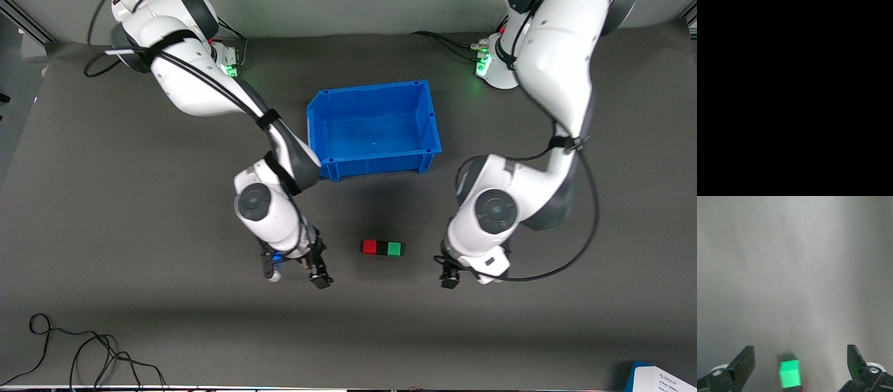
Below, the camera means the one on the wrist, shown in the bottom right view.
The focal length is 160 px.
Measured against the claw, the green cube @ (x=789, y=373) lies left.
